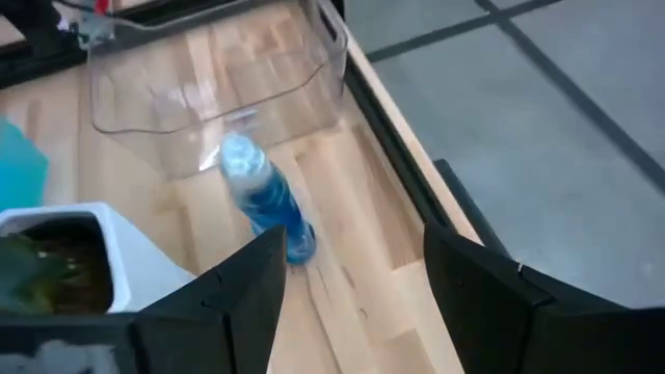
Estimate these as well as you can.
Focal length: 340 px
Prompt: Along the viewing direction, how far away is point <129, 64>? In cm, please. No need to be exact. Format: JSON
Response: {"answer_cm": 49}

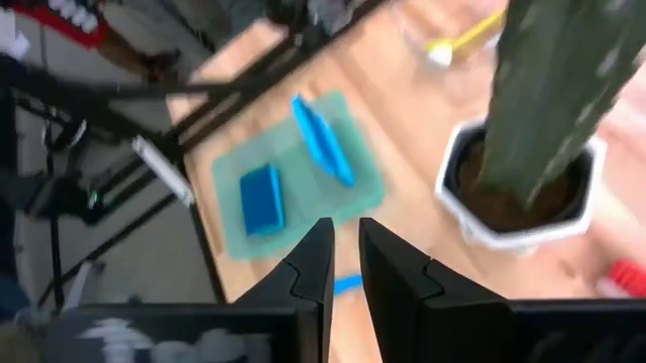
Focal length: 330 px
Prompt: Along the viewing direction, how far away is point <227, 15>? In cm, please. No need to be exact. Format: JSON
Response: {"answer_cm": 174}

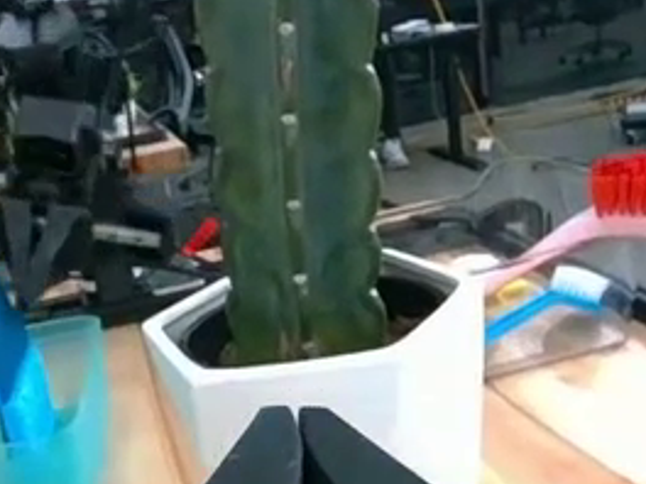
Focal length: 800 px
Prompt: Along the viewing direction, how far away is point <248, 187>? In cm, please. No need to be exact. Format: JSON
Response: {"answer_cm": 30}

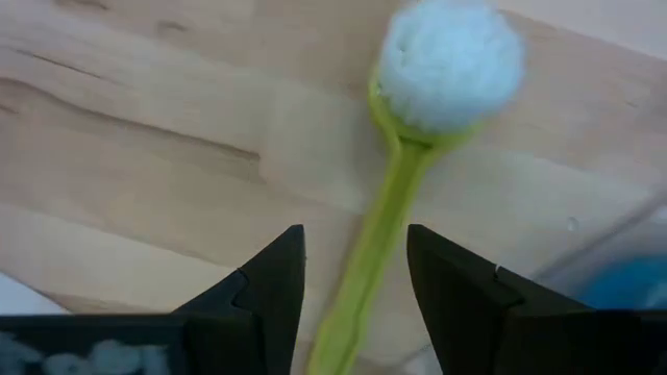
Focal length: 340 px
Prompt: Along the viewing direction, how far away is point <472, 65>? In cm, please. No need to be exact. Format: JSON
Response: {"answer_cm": 9}

